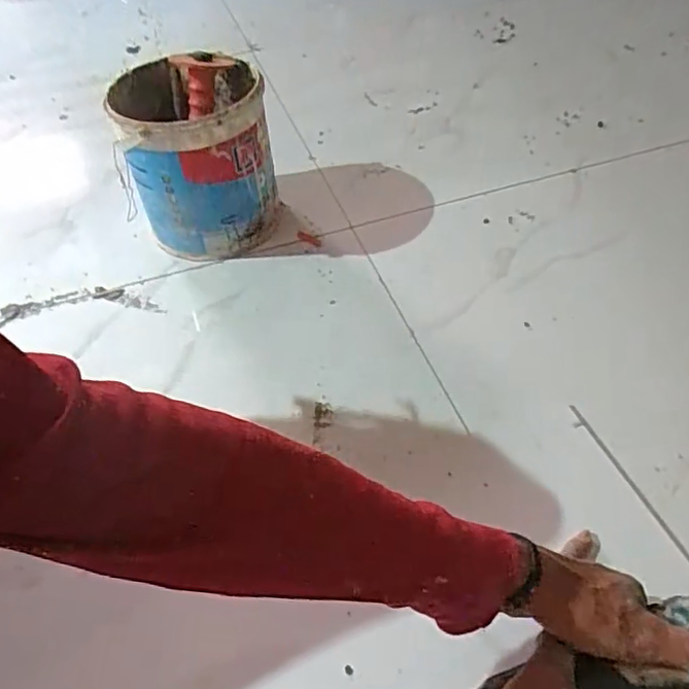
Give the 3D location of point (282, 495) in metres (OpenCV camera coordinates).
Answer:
(-0.031, 0.075, 0.293)

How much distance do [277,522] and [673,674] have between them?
0.266m

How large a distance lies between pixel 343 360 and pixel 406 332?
0.252 feet

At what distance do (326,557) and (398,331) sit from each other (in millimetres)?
376

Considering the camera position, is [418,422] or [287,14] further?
[287,14]

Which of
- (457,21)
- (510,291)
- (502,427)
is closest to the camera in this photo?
(502,427)

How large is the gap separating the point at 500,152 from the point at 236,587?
0.762m

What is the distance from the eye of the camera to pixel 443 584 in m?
0.331

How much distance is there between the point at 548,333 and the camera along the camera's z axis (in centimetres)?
65.1

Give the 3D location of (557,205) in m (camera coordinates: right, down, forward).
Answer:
(0.288, -0.188, 0.799)

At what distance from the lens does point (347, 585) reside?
319 millimetres

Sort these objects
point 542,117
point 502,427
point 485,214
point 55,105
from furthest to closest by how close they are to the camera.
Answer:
point 55,105 > point 542,117 > point 485,214 > point 502,427

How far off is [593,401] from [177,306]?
471 mm

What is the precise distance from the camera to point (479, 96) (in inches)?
37.56

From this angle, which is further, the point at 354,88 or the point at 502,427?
the point at 354,88

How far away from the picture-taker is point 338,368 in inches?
25.15

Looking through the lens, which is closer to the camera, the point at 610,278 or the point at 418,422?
the point at 418,422

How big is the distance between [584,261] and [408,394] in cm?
30.3

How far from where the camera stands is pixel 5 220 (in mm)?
845

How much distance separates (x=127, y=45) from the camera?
3.843 ft

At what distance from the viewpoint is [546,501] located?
526 millimetres

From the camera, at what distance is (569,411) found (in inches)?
23.03

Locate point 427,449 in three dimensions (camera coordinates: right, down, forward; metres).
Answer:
(0.079, 0.099, 0.561)
